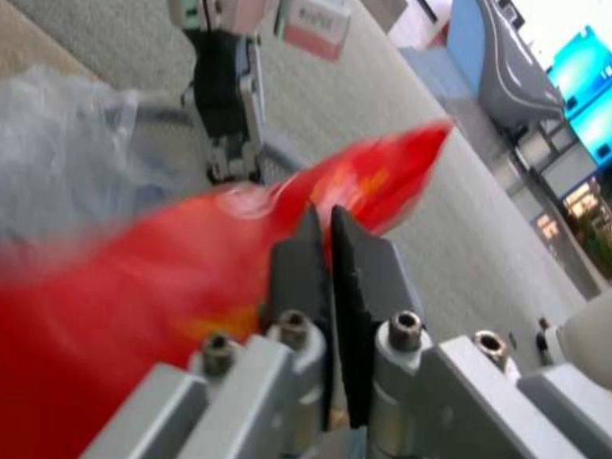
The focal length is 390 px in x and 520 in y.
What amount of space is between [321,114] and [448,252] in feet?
1.937

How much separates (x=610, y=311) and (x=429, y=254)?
0.914 meters

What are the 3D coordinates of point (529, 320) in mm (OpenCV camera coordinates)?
(949, 290, 1647)

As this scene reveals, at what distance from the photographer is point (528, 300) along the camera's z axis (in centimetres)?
180.1

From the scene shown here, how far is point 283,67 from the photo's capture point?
106.1cm

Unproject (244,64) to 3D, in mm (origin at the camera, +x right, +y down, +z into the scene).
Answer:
(-33, -66, 205)

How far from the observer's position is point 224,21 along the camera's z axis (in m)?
0.191

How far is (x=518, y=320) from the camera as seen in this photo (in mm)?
1537

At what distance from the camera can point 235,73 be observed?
20.0 cm

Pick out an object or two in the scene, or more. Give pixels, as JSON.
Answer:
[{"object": "wrapper", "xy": [113, 306]}]

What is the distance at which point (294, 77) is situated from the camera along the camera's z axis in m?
1.084

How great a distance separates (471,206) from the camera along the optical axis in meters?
1.860

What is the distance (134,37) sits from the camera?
706mm
